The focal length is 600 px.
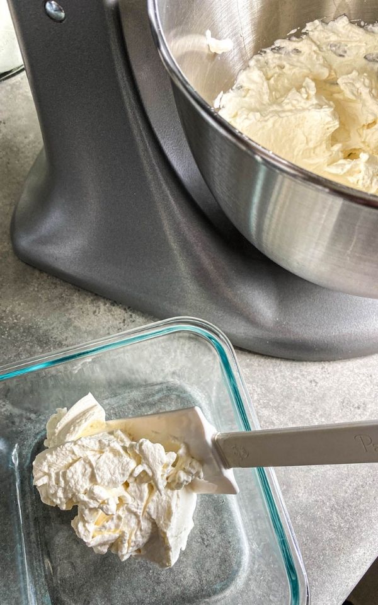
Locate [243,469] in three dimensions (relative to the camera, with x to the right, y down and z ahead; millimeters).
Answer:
(52, 159, 574)

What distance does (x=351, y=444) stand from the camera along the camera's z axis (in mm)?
395

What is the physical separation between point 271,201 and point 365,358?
1.03 feet

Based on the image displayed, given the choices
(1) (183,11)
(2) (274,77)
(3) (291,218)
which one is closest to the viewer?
(3) (291,218)

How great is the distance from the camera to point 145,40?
49 centimetres

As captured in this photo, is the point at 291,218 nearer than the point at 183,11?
Yes

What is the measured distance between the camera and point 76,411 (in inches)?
22.5

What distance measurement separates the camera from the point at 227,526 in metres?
0.58

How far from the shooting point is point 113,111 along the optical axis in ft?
1.76

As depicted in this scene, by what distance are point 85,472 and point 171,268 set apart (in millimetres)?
233

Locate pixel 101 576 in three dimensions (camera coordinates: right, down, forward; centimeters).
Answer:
(-8, 25, 55)

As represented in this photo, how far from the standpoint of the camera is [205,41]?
0.56 meters

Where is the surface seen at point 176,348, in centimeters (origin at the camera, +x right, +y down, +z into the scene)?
(-1, 5, 64)

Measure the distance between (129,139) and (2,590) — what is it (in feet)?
1.41

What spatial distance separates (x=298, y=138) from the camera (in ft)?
1.78

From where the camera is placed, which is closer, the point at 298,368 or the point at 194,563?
the point at 194,563

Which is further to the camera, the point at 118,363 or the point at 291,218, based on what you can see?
the point at 118,363

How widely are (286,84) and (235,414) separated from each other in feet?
1.10

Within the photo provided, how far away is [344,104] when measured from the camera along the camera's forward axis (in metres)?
0.60

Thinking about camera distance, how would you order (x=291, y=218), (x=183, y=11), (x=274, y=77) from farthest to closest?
1. (x=274, y=77)
2. (x=183, y=11)
3. (x=291, y=218)

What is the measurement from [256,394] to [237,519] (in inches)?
5.2

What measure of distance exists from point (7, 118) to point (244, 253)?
0.43m

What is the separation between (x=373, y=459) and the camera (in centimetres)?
39
